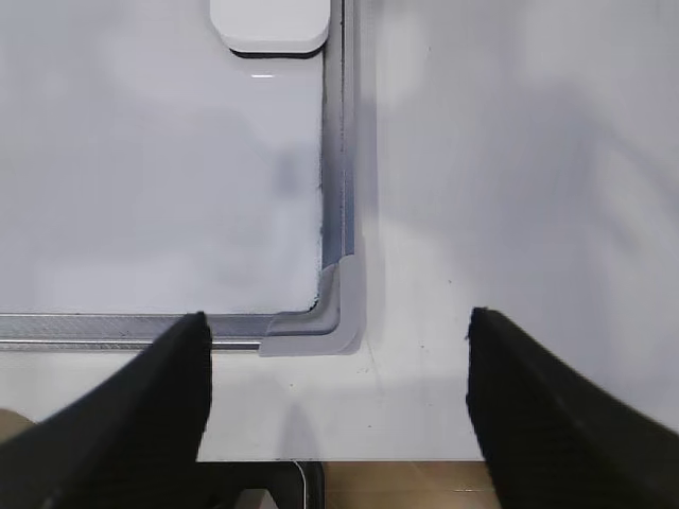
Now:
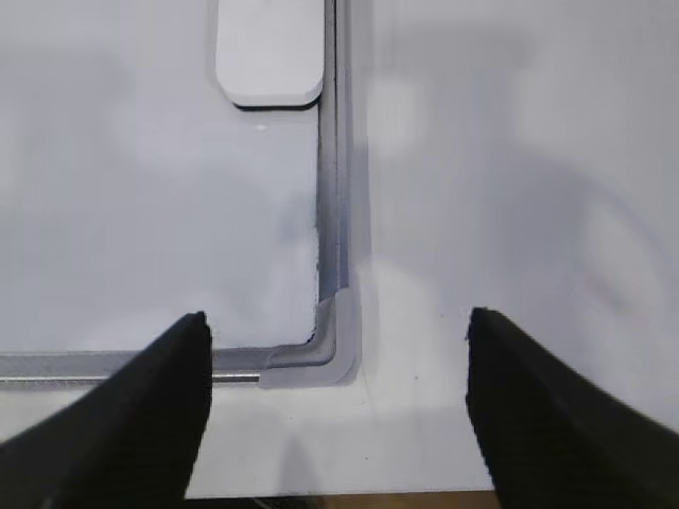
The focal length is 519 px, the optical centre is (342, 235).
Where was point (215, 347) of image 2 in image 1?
[214, 312]
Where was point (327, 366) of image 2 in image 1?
[330, 335]
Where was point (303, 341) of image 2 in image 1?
[306, 309]
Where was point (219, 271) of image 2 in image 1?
[217, 233]
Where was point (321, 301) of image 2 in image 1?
[325, 268]
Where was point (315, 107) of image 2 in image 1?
[320, 55]
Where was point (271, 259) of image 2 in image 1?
[272, 221]
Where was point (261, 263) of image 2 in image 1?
[261, 225]
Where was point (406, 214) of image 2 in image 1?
[416, 174]
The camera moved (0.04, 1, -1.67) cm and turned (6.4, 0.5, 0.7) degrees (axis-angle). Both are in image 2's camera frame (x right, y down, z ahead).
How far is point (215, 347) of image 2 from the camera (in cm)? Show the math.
Match in image 1: (214, 312)
Lens distortion: small
With the camera's turn undone = (214, 312) rotated by (-6.4, -0.5, -0.7) degrees = (207, 374)
Shift in y = 374 - 347 = 27 px
Pixels from centre = 374 - 235 = 139 px
Depth = (focal length · move down - pixels from centre · move ahead) / shift = (519 · 1 - 139 · (-1.67)) / 27 = (519 - (-232.13)) / 27 = 751.13 / 27 = 27.8 cm
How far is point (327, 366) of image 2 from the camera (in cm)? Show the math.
Match in image 1: (330, 335)
Lens distortion: small
With the camera's turn undone = (330, 335) rotated by (-6.4, -0.5, -0.7) degrees = (327, 397)
Shift in y = 397 - 366 = 31 px
Pixels from centre = 397 - 235 = 162 px
Depth = (focal length · move down - pixels from centre · move ahead) / shift = (519 · 1 - 162 · (-1.67)) / 31 = (519 - (-270.54)) / 31 = 789.54 / 31 = 25.5 cm
